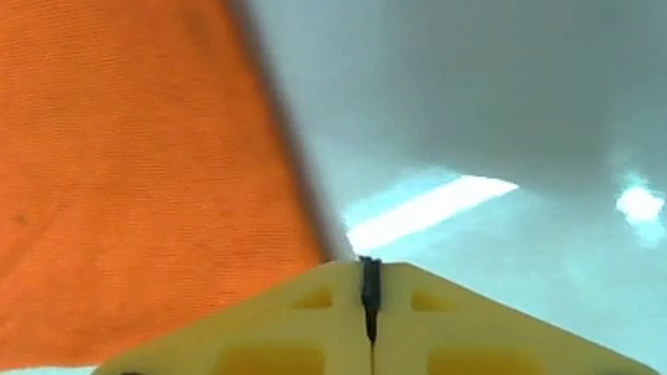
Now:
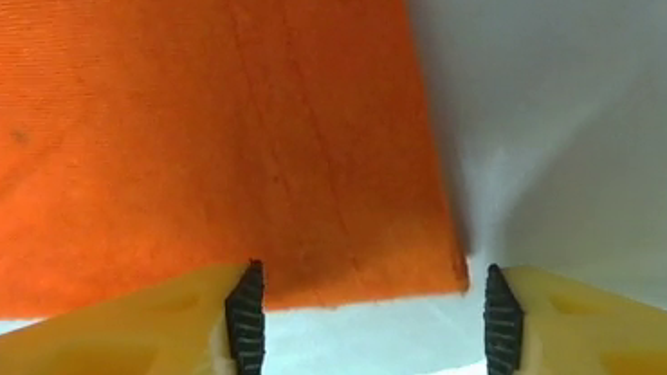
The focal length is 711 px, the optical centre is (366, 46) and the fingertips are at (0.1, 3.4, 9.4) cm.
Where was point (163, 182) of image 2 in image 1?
[123, 252]
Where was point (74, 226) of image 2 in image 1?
[63, 289]
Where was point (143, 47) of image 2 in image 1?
[101, 150]
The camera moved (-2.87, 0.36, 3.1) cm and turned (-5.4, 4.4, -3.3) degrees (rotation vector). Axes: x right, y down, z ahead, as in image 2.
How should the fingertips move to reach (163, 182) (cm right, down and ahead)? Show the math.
In image 1: (123, 252)
Lens distortion: small
Without the rotation = (123, 252) rotated by (5.4, -4.4, 3.3) degrees = (57, 170)
Parallax in x = 57 - 163 = -106 px
Pixels from centre = 57 - 366 = -309 px
Depth = (focal length * move right - pixels from centre * move ahead) / parallax = (711 * (-2.87) - (-309) * 3.1) / (-106) = (-2040.57 - (-957.9)) / (-106) = -1082.67 / (-106) = 10.2 cm
Right of the camera = (x - centre x) * depth / focal length = (163 - 366) * 10.2 / 711 = -2.9 cm
Down from the camera = (y - centre y) * depth / focal length = (182 - 46) * 10.2 / 711 = 2.0 cm
From the fingertips = (right, down, depth) - fingertips = (-2.9, 2.0, 10.2) - (0.1, 3.4, 9.4) = (-3.0, -1.4, 0.8) cm
If I closed now, would that point be between the fingertips? maybe
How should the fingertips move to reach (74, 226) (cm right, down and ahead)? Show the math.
In image 1: (63, 289)
Lens distortion: small
Without the rotation = (63, 289) rotated by (5.4, -4.4, 3.3) degrees = (-7, 204)
Parallax in x = -7 - 74 = -81 px
Pixels from centre = -7 - 366 = -373 px
Depth = (focal length * move right - pixels from centre * move ahead) / parallax = (711 * (-2.87) - (-373) * 3.1) / (-81) = (-2040.57 - (-1156.3)) / (-81) = -884.27 / (-81) = 10.9 cm
Right of the camera = (x - centre x) * depth / focal length = (74 - 366) * 10.9 / 711 = -4.5 cm
Down from the camera = (y - centre y) * depth / focal length = (226 - 46) * 10.9 / 711 = 2.8 cm
From the fingertips = (right, down, depth) - fingertips = (-4.5, 2.8, 10.9) - (0.1, 3.4, 9.4) = (-4.6, -0.6, 1.5) cm
If I closed now, would that point be between the fingertips? no
